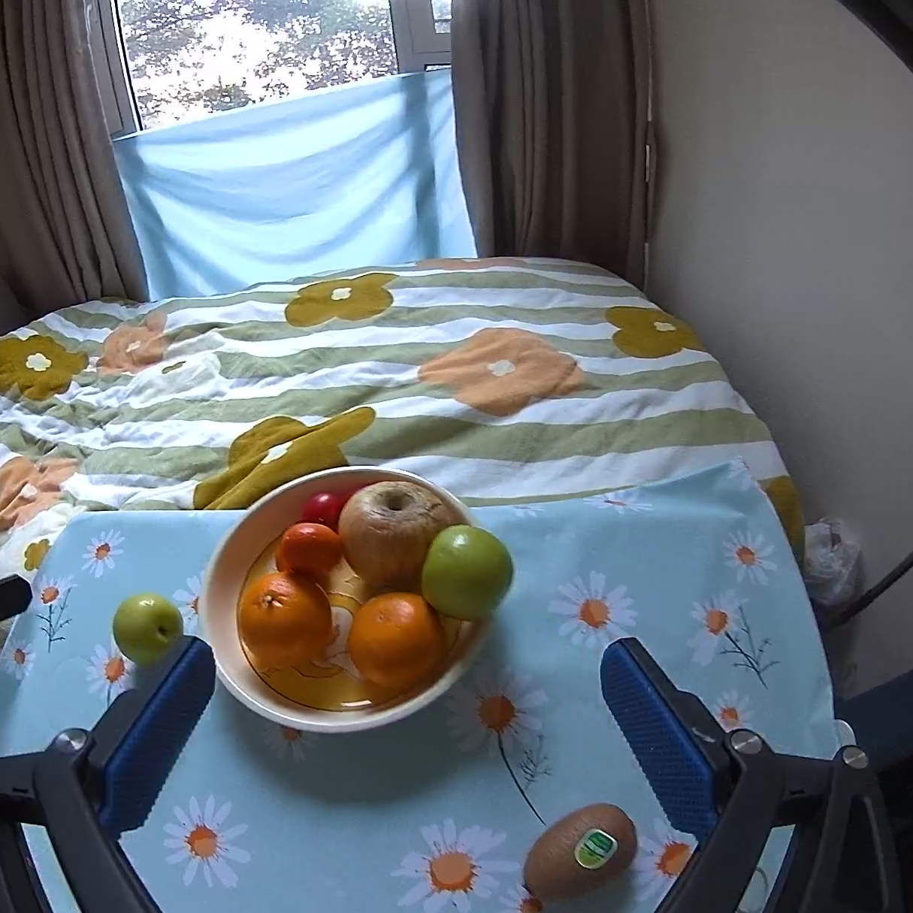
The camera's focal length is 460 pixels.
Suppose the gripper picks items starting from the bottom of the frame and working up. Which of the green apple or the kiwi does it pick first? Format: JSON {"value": "the kiwi"}
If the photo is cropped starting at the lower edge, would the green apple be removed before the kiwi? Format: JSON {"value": "no"}
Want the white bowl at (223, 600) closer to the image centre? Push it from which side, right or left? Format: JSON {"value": "left"}
